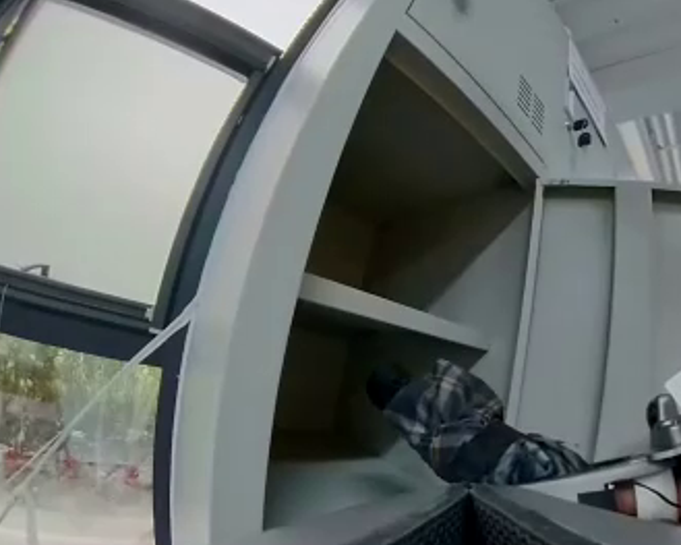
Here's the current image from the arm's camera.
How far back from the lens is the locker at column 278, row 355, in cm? 17.8 cm
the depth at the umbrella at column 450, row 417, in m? 0.178 m
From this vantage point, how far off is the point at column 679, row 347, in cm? 18.7 cm
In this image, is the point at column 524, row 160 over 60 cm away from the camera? no
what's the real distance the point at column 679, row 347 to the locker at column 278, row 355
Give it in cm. 37.5 cm
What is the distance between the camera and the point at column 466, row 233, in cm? 46.4 cm
